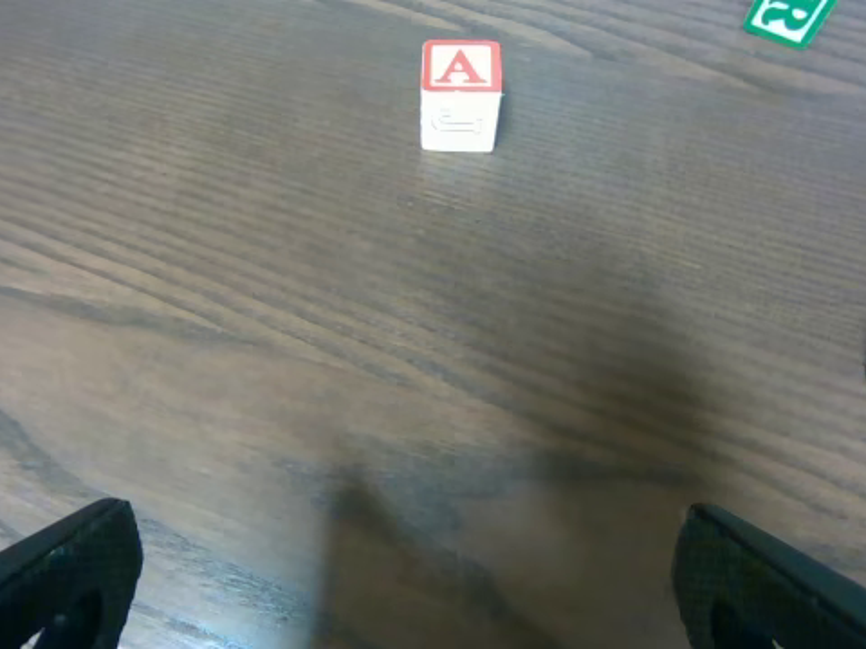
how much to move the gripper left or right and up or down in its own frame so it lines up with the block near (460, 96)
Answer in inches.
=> 0.9in right and 2.1in up
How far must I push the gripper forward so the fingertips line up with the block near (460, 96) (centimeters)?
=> approx. 16.1cm
